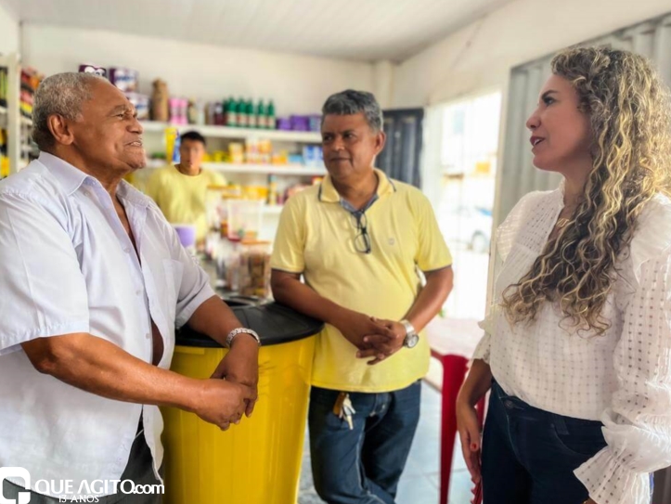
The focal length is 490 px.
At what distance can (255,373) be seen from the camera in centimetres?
108

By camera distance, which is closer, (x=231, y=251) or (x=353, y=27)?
(x=231, y=251)

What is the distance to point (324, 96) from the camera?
487 cm

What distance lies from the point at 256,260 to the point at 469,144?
175cm

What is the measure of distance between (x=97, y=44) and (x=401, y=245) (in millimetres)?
3739

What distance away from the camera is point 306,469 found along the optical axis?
2.32 m

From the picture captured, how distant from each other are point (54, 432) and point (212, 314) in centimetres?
40

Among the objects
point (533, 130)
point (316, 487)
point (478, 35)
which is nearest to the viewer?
point (533, 130)

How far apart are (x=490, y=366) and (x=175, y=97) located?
13.0 feet

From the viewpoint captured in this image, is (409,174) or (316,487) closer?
(316,487)

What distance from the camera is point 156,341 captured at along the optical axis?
1.08 m

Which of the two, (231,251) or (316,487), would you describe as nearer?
(316,487)

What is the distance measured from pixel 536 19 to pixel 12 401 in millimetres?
2947

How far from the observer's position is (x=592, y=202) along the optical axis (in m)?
0.88

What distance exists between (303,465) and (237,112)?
123 inches

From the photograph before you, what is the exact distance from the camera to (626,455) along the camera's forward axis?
0.79 meters

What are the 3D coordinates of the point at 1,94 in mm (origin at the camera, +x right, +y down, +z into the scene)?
(-1752, -827, 2555)

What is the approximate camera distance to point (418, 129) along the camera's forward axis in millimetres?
4313

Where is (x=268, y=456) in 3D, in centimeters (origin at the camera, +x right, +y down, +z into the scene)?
(-17, 53, 128)

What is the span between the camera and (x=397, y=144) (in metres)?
4.48

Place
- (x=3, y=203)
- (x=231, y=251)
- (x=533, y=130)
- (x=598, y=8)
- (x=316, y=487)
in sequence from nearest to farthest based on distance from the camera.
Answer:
(x=3, y=203) → (x=533, y=130) → (x=316, y=487) → (x=231, y=251) → (x=598, y=8)

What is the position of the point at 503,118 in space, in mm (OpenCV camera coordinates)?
(1027, -818, 3001)

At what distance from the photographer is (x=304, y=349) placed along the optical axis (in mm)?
1334
